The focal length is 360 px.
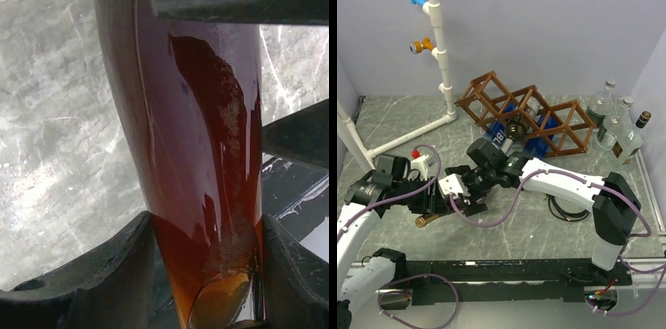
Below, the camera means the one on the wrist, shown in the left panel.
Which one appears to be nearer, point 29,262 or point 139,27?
point 139,27

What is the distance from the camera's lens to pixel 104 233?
0.980ft

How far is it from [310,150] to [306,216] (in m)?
0.27

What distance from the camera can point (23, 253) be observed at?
0.904 ft

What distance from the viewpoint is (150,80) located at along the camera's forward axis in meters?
0.13

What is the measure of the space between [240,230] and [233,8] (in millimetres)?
74

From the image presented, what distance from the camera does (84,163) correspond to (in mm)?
278

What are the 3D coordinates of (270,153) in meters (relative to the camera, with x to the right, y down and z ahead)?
(0.053, -0.005, 0.172)

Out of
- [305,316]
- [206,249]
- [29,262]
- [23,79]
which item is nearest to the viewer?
[305,316]

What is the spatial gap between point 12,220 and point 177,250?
0.17 metres

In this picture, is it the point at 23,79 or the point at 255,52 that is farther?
the point at 23,79

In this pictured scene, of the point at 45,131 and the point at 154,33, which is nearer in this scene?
the point at 154,33

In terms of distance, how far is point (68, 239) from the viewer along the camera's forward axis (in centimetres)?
28.7

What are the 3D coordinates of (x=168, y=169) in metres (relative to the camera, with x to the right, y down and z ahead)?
(0.002, 0.002, 0.129)

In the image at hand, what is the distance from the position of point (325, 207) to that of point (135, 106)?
0.35m

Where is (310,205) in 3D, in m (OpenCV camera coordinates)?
(0.171, 0.047, 0.396)

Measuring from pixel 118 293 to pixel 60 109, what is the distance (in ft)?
0.64

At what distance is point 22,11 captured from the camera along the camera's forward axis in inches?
9.35

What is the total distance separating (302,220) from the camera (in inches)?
15.64

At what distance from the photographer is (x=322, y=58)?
352mm

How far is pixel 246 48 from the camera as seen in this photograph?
0.421 ft

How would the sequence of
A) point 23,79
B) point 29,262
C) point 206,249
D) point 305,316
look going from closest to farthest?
point 305,316
point 206,249
point 23,79
point 29,262
